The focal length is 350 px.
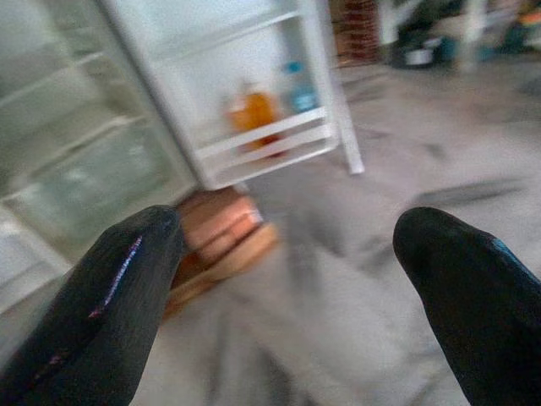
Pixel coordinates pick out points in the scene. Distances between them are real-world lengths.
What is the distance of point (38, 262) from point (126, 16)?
0.60m

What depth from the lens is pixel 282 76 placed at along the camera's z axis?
850mm

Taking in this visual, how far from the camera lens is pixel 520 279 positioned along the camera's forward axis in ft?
0.21

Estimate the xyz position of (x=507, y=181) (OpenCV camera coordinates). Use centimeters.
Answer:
(70.4, -6.6, 102.1)

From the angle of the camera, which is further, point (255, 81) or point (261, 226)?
point (261, 226)

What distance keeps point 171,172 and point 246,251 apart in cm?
32.7

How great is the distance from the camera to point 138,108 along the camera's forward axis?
0.88 metres

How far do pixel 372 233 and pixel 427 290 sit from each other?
3.210ft

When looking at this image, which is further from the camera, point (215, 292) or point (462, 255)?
point (215, 292)

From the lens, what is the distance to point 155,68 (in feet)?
2.39

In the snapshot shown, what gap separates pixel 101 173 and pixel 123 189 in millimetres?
78

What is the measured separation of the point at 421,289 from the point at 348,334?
0.83 m

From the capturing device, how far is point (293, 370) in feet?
2.75

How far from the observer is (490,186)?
1.03m

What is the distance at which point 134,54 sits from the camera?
0.70 metres

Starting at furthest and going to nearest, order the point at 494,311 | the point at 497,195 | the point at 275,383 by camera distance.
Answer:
the point at 497,195 → the point at 275,383 → the point at 494,311

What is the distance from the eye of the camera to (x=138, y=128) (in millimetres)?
913

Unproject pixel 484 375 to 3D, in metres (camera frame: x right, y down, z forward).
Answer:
(0.042, 0.034, 0.068)

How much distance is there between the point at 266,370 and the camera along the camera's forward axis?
85.4cm

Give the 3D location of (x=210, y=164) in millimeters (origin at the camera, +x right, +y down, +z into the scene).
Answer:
(-159, -100, 890)

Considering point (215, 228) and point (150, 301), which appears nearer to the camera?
point (150, 301)

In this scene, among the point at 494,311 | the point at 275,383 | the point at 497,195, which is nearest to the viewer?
the point at 494,311
